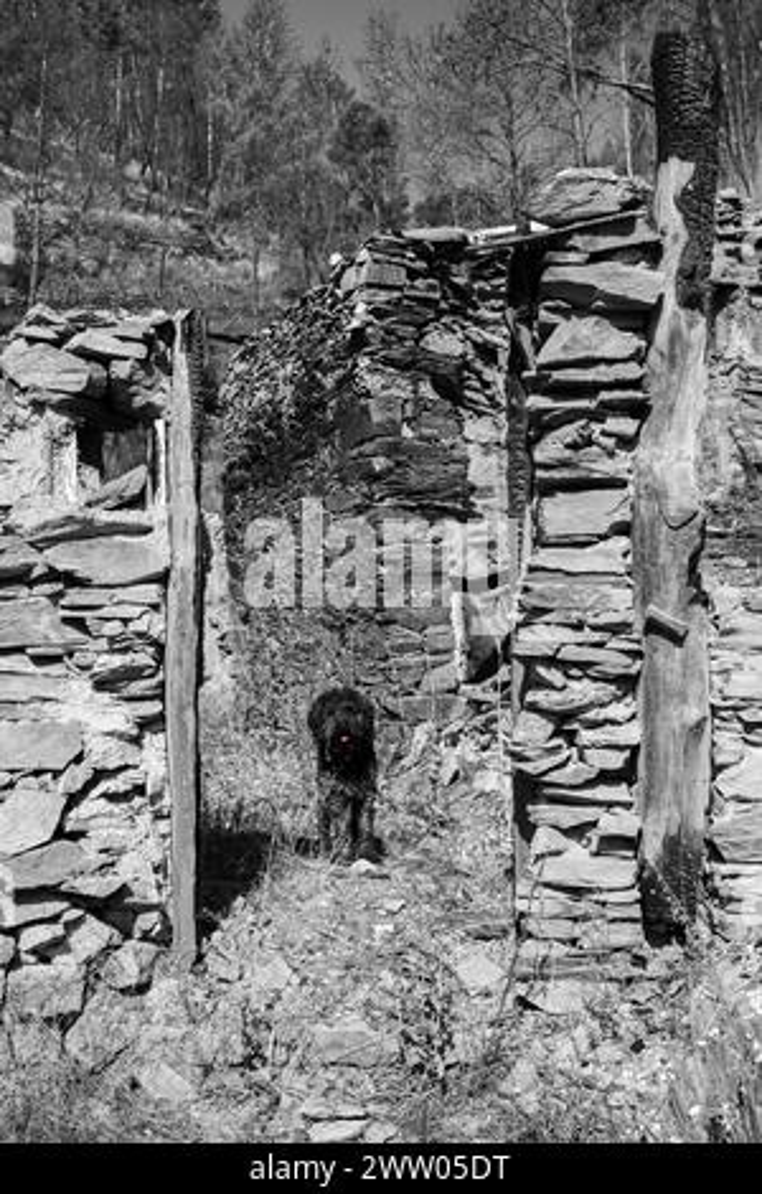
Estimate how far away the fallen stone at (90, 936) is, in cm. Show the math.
Edge pixels: (73, 960), (116, 930)
Physical size ≈ 21.4 cm
Apparent size = sqrt((116 - 73)^2 + (960 - 930)^2) = 52 px
Focal length ≈ 1090 px
Depth = focal length * physical size / apparent size = 1090 * 21.4 / 52 = 448.6 cm
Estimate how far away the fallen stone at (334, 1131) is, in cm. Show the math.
Edge pixels: (308, 1131), (366, 1130)
Physical size ≈ 19.3 cm
Apparent size = sqrt((366 - 308)^2 + (1131 - 1130)^2) = 58 px
Depth = focal length * physical size / apparent size = 1090 * 19.3 / 58 = 362.7 cm
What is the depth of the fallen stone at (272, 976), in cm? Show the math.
Edge pixels: (251, 998), (288, 963)
Physical size ≈ 21.6 cm
Apparent size = sqrt((288 - 251)^2 + (998 - 963)^2) = 51 px
Depth = focal length * physical size / apparent size = 1090 * 21.6 / 51 = 461.6 cm
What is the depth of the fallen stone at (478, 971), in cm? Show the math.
Edge pixels: (453, 970), (505, 971)
Physical size ≈ 21.7 cm
Apparent size = sqrt((505 - 453)^2 + (971 - 970)^2) = 52 px
Depth = focal length * physical size / apparent size = 1090 * 21.7 / 52 = 454.9 cm
